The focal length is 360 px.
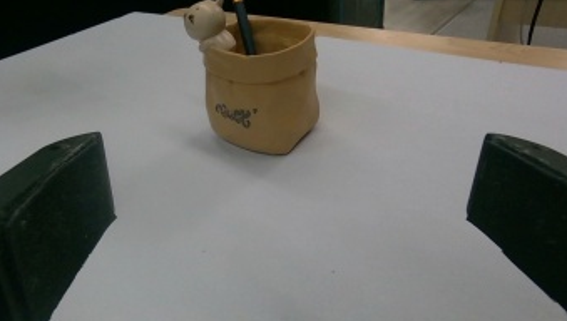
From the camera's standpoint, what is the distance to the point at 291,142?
0.850 ft

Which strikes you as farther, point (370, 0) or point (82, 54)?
point (370, 0)

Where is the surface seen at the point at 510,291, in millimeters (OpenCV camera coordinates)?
(99, 57, 162)

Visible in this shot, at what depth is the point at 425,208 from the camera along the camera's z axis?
0.21m

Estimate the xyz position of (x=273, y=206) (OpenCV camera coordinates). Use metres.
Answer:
(-0.006, 0.028, 0.221)

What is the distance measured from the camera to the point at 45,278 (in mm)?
63

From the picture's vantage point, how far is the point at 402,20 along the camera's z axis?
2454mm

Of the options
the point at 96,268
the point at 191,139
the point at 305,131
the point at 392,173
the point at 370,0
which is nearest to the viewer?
the point at 96,268

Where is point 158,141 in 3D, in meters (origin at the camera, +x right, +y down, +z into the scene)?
(-0.104, -0.016, 0.296)

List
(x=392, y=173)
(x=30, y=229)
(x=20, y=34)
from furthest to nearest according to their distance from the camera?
(x=20, y=34) → (x=392, y=173) → (x=30, y=229)

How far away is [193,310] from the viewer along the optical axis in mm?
172

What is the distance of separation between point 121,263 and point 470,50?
41.0 cm

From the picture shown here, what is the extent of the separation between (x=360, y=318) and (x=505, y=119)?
0.19m

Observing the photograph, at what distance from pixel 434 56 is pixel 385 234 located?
24.4 cm

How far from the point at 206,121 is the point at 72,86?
0.21m

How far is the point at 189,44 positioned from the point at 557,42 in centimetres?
137.2

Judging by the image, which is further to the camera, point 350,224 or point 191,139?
point 191,139

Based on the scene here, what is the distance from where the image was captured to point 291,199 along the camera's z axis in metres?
0.23

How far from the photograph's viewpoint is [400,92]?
1.038ft

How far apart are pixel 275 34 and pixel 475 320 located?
0.711 feet

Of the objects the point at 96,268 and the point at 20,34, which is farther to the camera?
the point at 20,34

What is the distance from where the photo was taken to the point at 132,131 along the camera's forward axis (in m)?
0.31

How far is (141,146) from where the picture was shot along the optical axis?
293 mm
